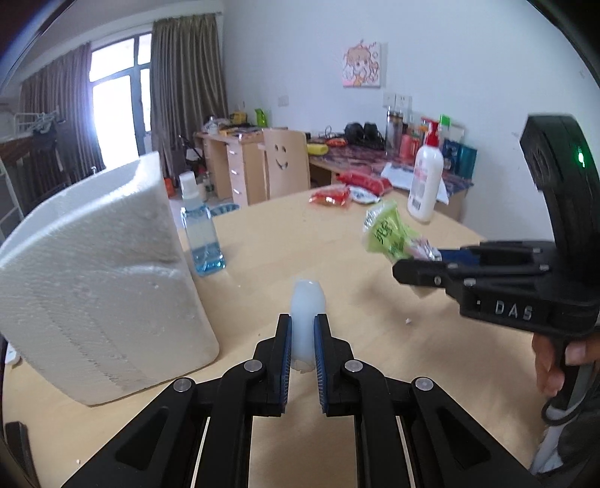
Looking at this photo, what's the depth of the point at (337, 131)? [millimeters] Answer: 1342 mm
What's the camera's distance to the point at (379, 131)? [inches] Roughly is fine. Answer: 43 in
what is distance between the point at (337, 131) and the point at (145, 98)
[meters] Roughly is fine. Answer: 2.89 m
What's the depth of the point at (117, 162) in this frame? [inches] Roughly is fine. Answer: 91 in
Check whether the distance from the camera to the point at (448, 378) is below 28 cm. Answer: yes
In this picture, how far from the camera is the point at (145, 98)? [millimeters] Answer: 2051 mm
